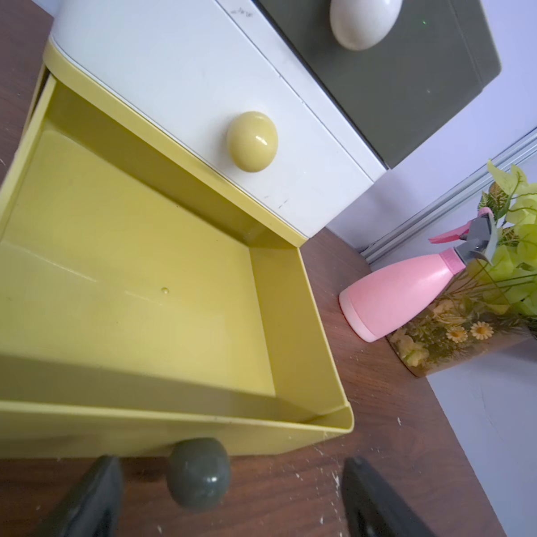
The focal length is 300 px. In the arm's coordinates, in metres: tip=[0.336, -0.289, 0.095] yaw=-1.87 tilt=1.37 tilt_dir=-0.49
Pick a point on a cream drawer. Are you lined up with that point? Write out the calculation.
Cream drawer: at (172, 54)
Going straight down, the gripper lands at: (125, 513)
Offset right in the image ≈ -0.079 m (measured parallel to the ground, though from here the point appears right of the landing spot)
Offset up in the image ≈ 0.144 m
Image right, in the arm's axes = (cos(yaw), sin(yaw)) = (cos(-1.87), sin(-1.87)) = (-0.295, -0.956)
Image up, in the arm's axes = (-sin(yaw), cos(yaw)) = (0.956, -0.295)
Move = offset right × image right + offset up × image up = -0.079 × (-0.295, -0.956) + 0.144 × (0.956, -0.295) = (0.161, 0.033) m
Target = tip + move = (0.336, -0.289) + (0.161, 0.033) = (0.497, -0.256) m
Length of the move = √(0.161² + 0.033²) = 0.164 m
Lined up (within 0.02 m)? 0.164 ≥ 0.02, so no
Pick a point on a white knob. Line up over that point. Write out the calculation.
White knob: at (362, 19)
Going straight down, the gripper lands at: (125, 513)
Offset right in the image ≈ -0.026 m (measured parallel to the ground, though from here the point appears right of the landing spot)
Offset up in the image ≈ 0.130 m
Image right, in the arm's axes = (cos(yaw), sin(yaw)) = (cos(-1.87), sin(-1.87)) = (-0.295, -0.956)
Image up, in the arm's axes = (-sin(yaw), cos(yaw)) = (0.956, -0.295)
Move = offset right × image right + offset up × image up = -0.026 × (-0.295, -0.956) + 0.130 × (0.956, -0.295) = (0.132, -0.013) m
Target = tip + move = (0.336, -0.289) + (0.132, -0.013) = (0.468, -0.302) m
Length of the move = √(0.132² + (-0.013)²) = 0.133 m
Lined up already (within 0.02 m)? 0.133 ≥ 0.02, so no
